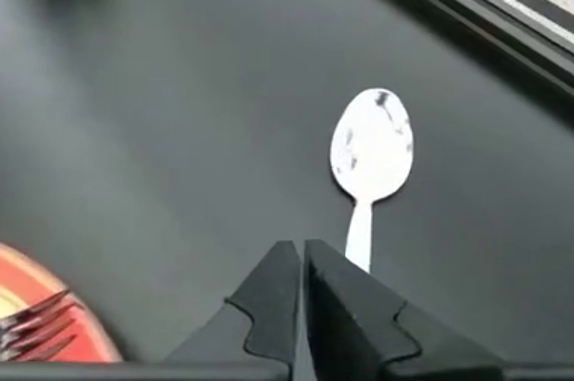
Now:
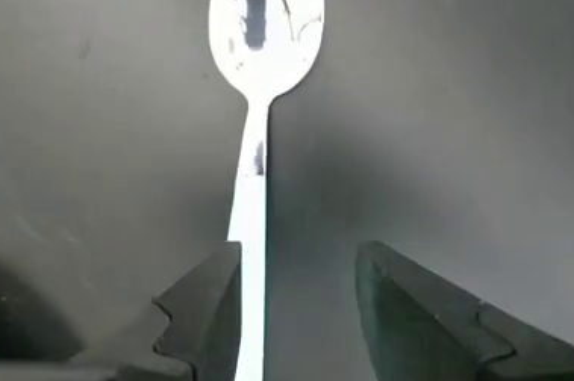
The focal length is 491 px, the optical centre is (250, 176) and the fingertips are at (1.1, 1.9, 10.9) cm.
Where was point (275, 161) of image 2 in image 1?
[374, 246]
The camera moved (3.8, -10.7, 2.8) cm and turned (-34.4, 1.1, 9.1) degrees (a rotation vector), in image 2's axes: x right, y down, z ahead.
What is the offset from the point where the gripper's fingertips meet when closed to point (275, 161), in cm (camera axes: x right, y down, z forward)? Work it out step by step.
Match in image 1: (374, 246)
Lens distortion: small
Without the rotation = (374, 246) rotated by (34.4, -1.1, -9.1) degrees = (362, -88)
Shift in y = -88 - 161 = -249 px
Pixels from centre = -88 - 176 = -264 px
Depth = (focal length * move down - pixels from centre * move ahead) / shift = (491 * (-10.7) - (-264) * 2.8) / (-249) = (-5253.7 - (-739.2)) / (-249) = -4514.5 / (-249) = 18.1 cm
Right of the camera = (x - centre x) * depth / focal length = (275 - 250) * 18.1 / 491 = 0.9 cm
Down from the camera = (y - centre y) * depth / focal length = (161 - 176) * 18.1 / 491 = -0.6 cm
Offset = (right, down, depth) - fingertips = (0.9, -0.6, 18.1) - (1.1, 1.9, 10.9) = (-0.2, -2.5, 7.2) cm
Between the fingers? no
